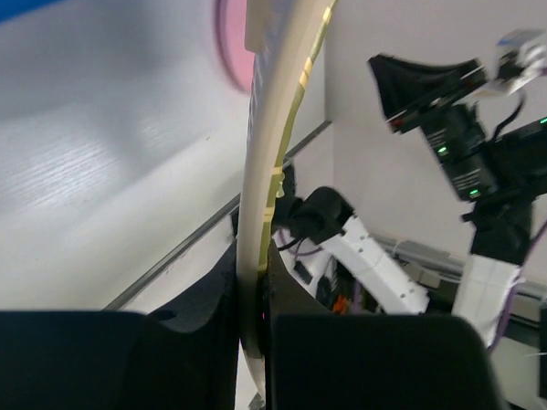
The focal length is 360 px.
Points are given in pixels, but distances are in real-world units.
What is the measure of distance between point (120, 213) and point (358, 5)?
1.874 ft

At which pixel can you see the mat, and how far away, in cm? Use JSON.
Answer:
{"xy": [269, 153], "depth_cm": 8.3}

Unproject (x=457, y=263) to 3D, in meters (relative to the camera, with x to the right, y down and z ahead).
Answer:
(0.427, 0.135, 0.833)

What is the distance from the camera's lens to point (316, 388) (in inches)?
1.18

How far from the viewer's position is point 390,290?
566 millimetres

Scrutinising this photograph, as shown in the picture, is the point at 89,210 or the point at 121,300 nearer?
the point at 89,210

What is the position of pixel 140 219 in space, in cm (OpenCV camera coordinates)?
(-15.6, 1.7, 41.6)

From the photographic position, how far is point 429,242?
33.84 inches

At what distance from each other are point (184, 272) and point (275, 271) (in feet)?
1.387

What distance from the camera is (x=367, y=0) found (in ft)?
2.133

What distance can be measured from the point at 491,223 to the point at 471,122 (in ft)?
0.374

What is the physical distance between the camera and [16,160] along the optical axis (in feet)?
0.942

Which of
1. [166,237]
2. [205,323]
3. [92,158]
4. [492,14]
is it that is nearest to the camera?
[205,323]

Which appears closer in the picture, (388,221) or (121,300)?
(121,300)

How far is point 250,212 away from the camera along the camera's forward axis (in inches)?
3.62

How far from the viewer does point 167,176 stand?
0.437 meters

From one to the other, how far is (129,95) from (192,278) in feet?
0.890

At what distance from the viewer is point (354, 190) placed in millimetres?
891
